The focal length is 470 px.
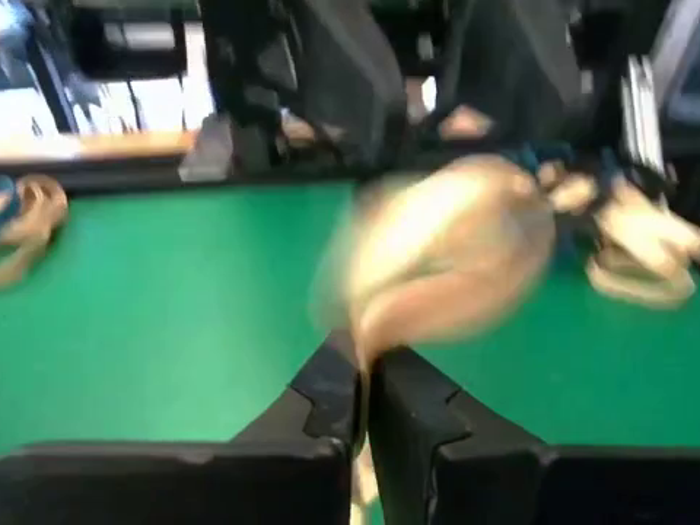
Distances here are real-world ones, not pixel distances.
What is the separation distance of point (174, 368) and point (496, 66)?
0.890 feet

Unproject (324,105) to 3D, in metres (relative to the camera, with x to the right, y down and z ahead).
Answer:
(-0.007, -0.040, 0.120)

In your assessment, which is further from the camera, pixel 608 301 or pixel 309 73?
pixel 608 301

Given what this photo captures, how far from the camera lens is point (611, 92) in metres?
0.464

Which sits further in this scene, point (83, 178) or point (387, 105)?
point (83, 178)

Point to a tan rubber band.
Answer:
(445, 255)

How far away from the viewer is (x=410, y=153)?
50.0 centimetres

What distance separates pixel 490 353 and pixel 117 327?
0.268m

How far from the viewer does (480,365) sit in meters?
0.316

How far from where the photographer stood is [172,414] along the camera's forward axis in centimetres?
28.3

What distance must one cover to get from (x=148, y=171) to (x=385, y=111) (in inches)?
18.42

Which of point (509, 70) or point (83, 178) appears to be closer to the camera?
point (509, 70)

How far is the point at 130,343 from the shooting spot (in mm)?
328

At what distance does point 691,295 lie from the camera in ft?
1.205

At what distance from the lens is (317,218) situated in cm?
44.9

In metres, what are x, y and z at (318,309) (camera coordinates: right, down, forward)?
(-0.024, 0.036, 0.355)

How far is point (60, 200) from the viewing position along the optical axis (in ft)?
1.469

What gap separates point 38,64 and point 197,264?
1.782 m
